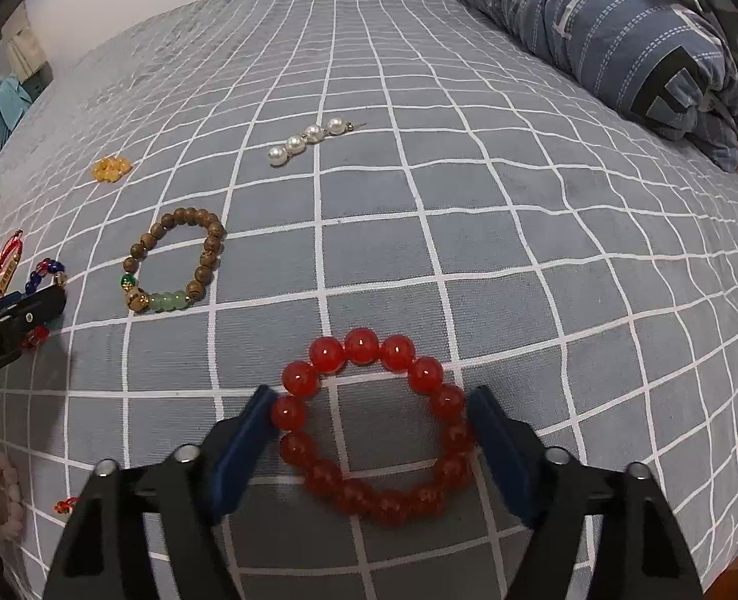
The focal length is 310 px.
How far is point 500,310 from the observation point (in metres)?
0.12

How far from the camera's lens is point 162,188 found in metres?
0.16

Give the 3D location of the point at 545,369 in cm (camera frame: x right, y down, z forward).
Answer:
(7.3, 2.9, 11.3)

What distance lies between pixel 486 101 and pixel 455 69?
9.2cm

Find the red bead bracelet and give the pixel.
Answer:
(378, 427)

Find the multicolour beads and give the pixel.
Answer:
(45, 272)

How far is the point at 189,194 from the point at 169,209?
0.01 m

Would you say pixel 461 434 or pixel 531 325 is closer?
pixel 461 434

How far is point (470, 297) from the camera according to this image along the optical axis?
0.13 m

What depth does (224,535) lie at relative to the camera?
0.08m

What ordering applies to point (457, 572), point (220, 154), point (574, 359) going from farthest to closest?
point (220, 154), point (574, 359), point (457, 572)

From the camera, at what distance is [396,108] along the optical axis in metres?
0.20

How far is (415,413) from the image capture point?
109 mm

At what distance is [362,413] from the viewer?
109mm

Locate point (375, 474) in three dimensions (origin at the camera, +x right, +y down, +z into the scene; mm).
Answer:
(2, 62, 99)

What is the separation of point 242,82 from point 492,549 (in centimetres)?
39.8

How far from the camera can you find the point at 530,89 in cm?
23.0

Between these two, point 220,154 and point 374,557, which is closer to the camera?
point 374,557

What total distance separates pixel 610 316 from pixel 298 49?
1.422ft
